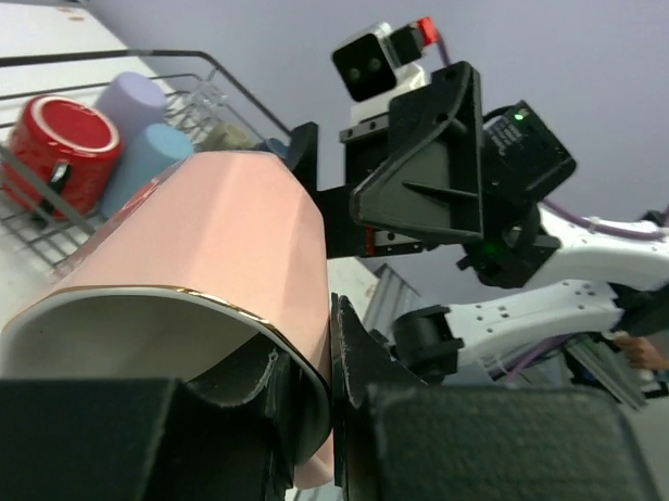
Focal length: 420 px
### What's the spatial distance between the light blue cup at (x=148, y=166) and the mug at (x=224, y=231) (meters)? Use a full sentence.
The real-world distance between the light blue cup at (x=148, y=166) and the mug at (x=224, y=231) is approximately 0.347 m.

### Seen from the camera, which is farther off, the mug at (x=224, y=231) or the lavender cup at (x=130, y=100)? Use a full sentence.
Measured from the camera, the farther of the mug at (x=224, y=231) and the lavender cup at (x=130, y=100) is the lavender cup.

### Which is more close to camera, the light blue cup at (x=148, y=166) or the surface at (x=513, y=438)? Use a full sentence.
Measured from the camera, the closer of the light blue cup at (x=148, y=166) and the surface at (x=513, y=438) is the surface at (x=513, y=438).

